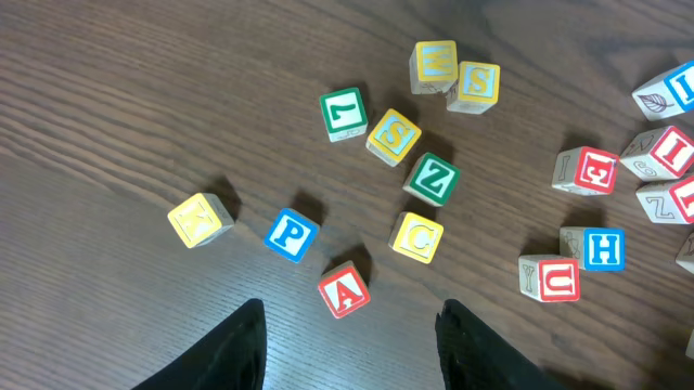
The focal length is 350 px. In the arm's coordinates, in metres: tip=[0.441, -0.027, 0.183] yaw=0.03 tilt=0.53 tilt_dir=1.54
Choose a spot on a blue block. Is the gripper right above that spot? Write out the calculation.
Blue block: pixel (293, 233)
Spot straight below the gripper: (339, 254)
Offset right in the image ≈ -0.034 m
Offset up in the image ≈ 0.018 m
Image right, in the arm's axes = (cos(yaw), sin(yaw)) = (cos(0.03), sin(0.03)) = (1.000, 0.030)
Image up, in the arm's axes = (-sin(yaw), cos(yaw)) = (-0.030, 1.000)
Move = offset right · image right + offset up · image up = -0.034 · (1.000, 0.030) + 0.018 · (-0.030, 1.000) = (-0.035, 0.017) m
Goal = tip + move = (0.441, -0.027) + (-0.035, 0.017) = (0.406, -0.010) m
Distance to move = √((-0.035)² + 0.017²) = 0.039 m
Lined up (within 0.02 m)? 0.039 ≥ 0.02, so no
